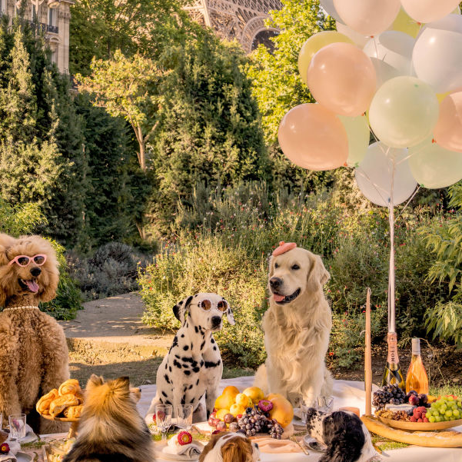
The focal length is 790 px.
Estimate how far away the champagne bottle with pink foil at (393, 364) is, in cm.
476.0
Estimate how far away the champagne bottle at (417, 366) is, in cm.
453.1
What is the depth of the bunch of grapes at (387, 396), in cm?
450.4
